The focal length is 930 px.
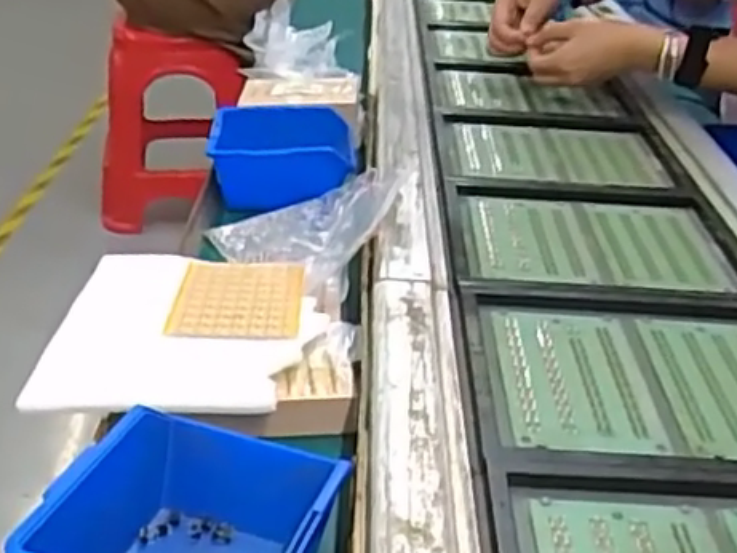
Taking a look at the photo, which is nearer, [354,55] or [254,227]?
[254,227]

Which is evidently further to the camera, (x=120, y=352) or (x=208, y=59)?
(x=208, y=59)

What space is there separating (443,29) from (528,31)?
231mm

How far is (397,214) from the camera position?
2.319ft

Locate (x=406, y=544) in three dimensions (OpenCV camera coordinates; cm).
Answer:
(1.7, 11.8, 41.3)

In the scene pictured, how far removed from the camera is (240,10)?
2.001 m

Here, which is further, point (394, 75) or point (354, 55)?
point (354, 55)

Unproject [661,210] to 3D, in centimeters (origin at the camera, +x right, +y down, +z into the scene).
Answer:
(24.0, -5.4, 76.4)

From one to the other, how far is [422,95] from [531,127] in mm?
118

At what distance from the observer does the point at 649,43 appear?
36.91 inches

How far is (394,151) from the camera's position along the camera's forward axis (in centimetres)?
81.8

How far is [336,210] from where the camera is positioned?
0.684 m

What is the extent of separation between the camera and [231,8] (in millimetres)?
2003

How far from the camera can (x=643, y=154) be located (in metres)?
0.880

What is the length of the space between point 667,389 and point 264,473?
9.51 inches

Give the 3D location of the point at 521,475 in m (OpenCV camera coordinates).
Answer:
(0.077, 0.100, 0.467)

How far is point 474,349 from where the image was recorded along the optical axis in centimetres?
56.4

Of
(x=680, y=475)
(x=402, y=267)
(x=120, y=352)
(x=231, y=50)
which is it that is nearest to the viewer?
(x=680, y=475)

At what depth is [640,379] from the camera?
1.837 feet

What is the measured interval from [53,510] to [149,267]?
0.271 metres

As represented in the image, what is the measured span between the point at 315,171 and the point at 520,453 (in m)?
0.422

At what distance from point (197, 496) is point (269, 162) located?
0.399 m

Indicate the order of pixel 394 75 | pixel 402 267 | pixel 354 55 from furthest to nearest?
1. pixel 354 55
2. pixel 394 75
3. pixel 402 267
